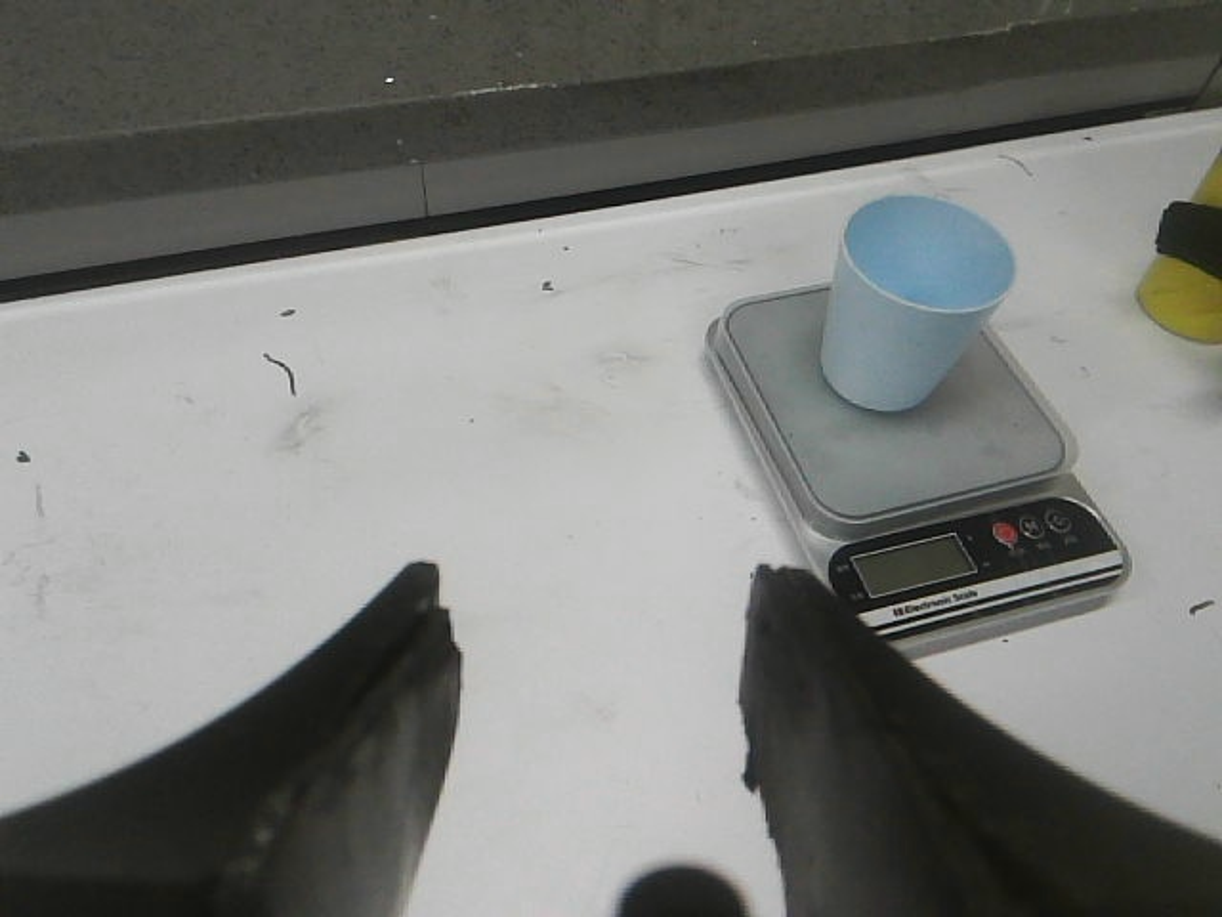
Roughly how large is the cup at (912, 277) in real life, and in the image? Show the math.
True size ≈ 9.8 cm
Endpoints: (833, 385), (964, 208)
Size in pixels = √((964 - 833)² + (385 - 208)²) = 220 px
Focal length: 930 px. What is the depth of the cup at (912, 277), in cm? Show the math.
Distance = focal length × true size / size in pixels = 930 × 9.8 / 220 = 41.4 cm
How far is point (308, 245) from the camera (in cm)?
55.7
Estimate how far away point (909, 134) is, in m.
0.645
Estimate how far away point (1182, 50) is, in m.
0.655
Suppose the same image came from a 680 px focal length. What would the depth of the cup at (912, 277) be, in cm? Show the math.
Distance = focal length × true size / size in pixels = 680 × 9.8 / 220 = 30.3 cm
